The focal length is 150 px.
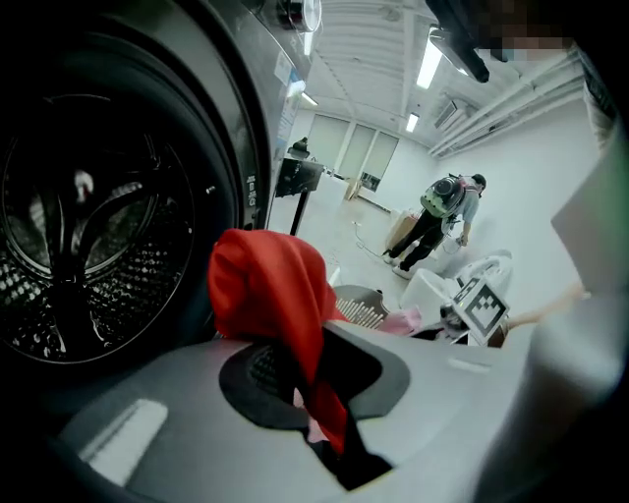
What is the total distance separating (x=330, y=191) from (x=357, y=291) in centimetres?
280.9

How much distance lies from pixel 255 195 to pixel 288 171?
0.358 m

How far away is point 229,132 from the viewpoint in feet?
0.380

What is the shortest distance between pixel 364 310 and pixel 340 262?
3.730ft

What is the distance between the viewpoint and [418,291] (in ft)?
3.560

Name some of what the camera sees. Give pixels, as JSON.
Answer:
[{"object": "dark front-loading washing machine", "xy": [80, 227]}]

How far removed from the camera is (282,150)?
0.213 metres

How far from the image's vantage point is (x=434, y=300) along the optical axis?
0.952 m

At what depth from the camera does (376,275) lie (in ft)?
5.386

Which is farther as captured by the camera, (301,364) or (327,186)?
(327,186)

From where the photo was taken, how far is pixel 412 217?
184.6cm

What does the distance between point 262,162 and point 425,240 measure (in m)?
1.955

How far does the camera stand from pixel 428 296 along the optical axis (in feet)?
3.242

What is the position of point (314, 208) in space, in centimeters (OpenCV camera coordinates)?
(8.0, -77.1, 273.8)

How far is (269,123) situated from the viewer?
0.468 ft

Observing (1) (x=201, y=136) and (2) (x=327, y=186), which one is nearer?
(1) (x=201, y=136)

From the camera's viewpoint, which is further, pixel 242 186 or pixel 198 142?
pixel 242 186

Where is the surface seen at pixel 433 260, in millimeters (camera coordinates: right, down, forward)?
(1537, 142, 1538)
